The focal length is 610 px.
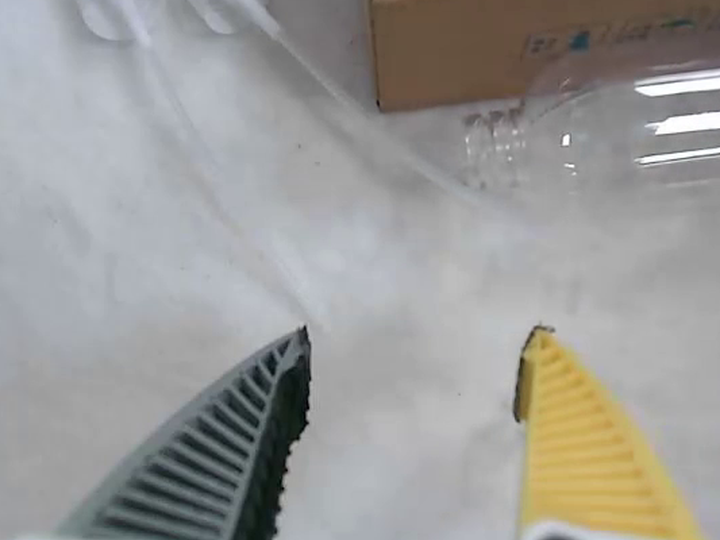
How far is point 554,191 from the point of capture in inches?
6.89

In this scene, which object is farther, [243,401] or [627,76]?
[627,76]

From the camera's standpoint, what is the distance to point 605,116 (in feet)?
0.581

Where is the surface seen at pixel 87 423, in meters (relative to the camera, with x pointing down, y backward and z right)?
(0.043, -0.171, -0.076)

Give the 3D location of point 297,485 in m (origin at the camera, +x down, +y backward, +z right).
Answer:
(0.057, -0.163, -0.016)

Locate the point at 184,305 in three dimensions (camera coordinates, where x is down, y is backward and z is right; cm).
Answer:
(1.0, -17.7, -5.1)

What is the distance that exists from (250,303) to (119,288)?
0.040 metres

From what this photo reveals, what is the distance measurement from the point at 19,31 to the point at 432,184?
5.96 inches

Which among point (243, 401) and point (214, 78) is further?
point (214, 78)

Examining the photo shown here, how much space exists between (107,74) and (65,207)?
46 millimetres

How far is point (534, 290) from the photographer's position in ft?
0.554

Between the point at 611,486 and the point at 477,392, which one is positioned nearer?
the point at 611,486

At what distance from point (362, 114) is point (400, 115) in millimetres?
12

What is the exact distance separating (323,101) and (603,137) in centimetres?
8.4

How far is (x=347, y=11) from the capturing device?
197mm

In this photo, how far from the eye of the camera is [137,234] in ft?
0.603

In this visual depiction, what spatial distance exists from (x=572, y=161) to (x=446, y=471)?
94 millimetres

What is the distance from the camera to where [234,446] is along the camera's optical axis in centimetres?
9.4

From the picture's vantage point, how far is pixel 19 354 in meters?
0.177

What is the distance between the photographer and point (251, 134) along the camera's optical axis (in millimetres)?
189

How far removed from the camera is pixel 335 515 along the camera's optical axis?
160mm
